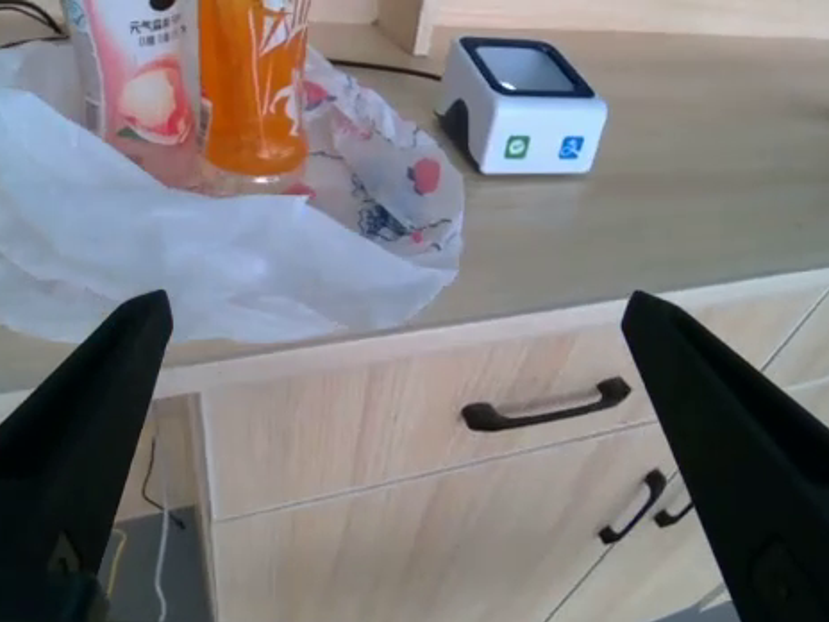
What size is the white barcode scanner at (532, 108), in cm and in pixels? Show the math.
True size ≈ 12.6 cm
Endpoints: (440, 103), (606, 112)
Size in pixels = sqrt((606 - 440)^2 + (112 - 103)^2) = 166 px
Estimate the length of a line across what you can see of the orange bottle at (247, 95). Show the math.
True size ≈ 5.9 cm
Endpoints: (202, 95), (302, 95)
Size in pixels = 302 - 202 = 100 px
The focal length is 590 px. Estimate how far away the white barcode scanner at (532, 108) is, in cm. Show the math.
Distance = focal length * true size / size in pixels = 590 * 12.6 / 166 = 44.8 cm
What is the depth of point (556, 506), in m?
0.550
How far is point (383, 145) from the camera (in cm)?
40.2
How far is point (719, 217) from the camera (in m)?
0.443
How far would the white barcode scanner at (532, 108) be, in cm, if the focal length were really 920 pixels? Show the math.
Distance = focal length * true size / size in pixels = 920 * 12.6 / 166 = 69.8 cm
